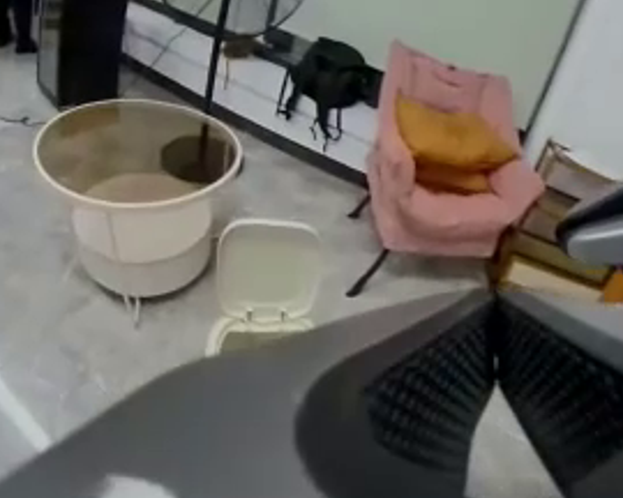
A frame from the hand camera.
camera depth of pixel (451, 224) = 45.3 inches
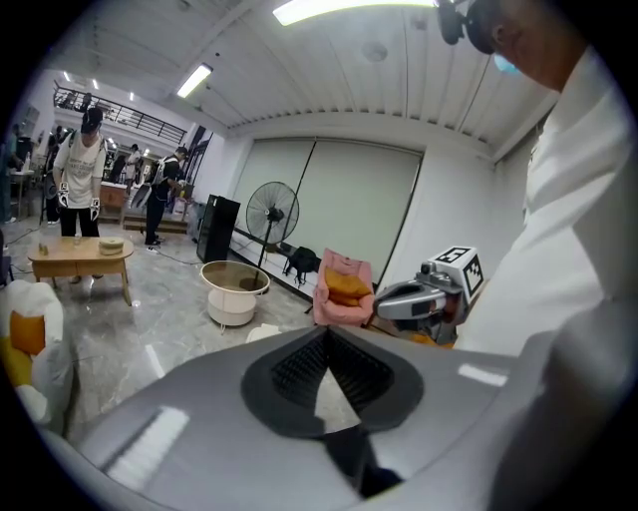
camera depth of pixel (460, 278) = 6.7 inches
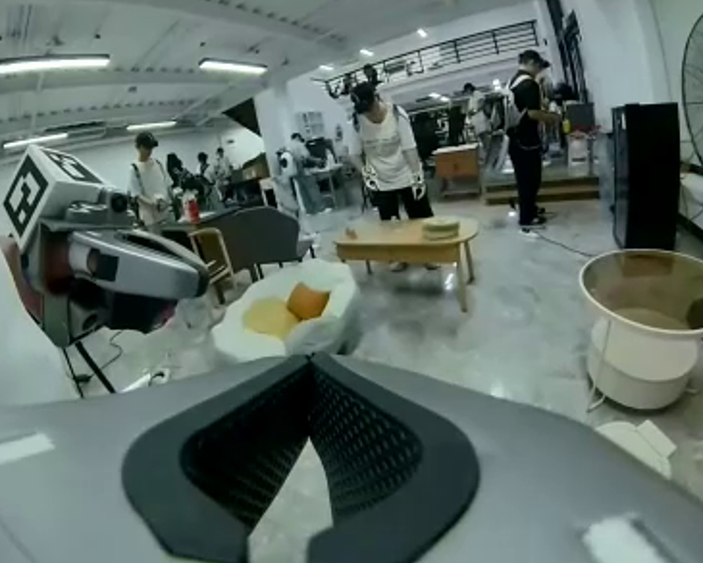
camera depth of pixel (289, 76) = 166.2 inches
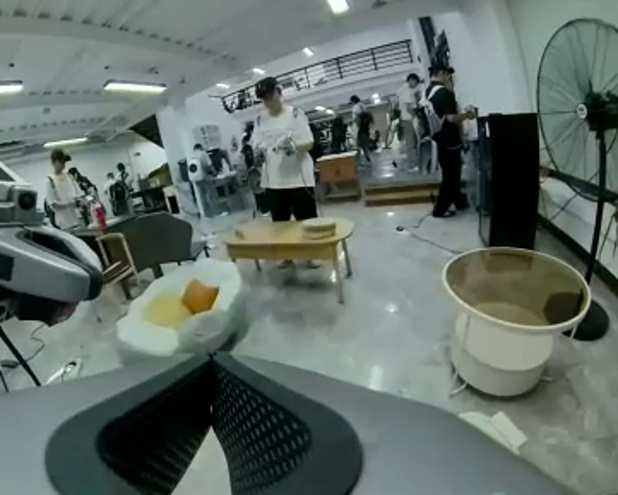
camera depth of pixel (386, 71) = 206.5 inches
